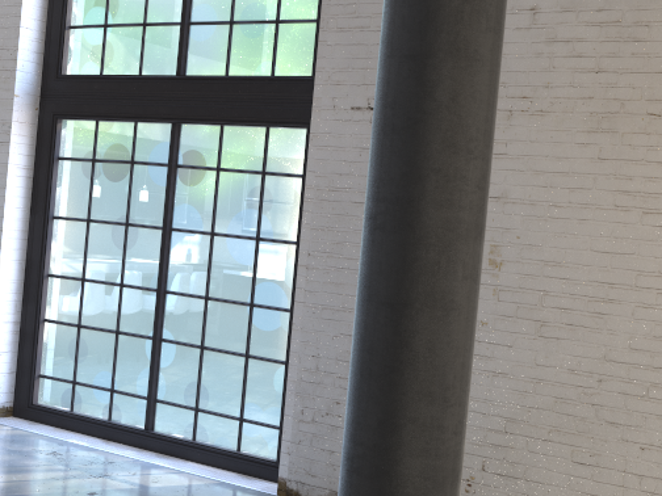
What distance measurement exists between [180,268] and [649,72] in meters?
3.28

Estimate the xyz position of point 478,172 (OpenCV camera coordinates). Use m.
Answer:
(0.62, -0.32, 5.00)

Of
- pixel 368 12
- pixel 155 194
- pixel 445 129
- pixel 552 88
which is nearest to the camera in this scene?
pixel 445 129

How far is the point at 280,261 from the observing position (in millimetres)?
7305

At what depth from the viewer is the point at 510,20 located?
246 inches

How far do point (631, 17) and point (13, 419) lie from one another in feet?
16.5

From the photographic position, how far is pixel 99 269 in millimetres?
8056

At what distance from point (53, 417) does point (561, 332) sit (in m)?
3.84

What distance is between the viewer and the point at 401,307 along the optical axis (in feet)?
16.2

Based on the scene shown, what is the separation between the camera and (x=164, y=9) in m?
7.82

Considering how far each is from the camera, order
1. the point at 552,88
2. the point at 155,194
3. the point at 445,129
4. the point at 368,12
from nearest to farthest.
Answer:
the point at 445,129
the point at 552,88
the point at 368,12
the point at 155,194

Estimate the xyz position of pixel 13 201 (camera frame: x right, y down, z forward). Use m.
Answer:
(-2.27, -0.33, 8.17)

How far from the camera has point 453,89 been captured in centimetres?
491

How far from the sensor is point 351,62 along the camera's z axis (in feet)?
22.0

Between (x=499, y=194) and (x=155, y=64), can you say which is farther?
(x=155, y=64)

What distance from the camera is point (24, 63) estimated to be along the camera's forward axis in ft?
26.7

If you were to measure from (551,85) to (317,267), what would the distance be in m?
1.67

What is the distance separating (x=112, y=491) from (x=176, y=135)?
245 centimetres

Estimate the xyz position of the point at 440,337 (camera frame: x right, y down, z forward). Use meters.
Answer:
(0.45, 0.38, 4.95)

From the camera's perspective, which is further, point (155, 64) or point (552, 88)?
point (155, 64)

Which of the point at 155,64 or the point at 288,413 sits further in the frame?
the point at 155,64

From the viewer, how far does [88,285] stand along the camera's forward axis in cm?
810

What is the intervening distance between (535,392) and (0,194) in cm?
408
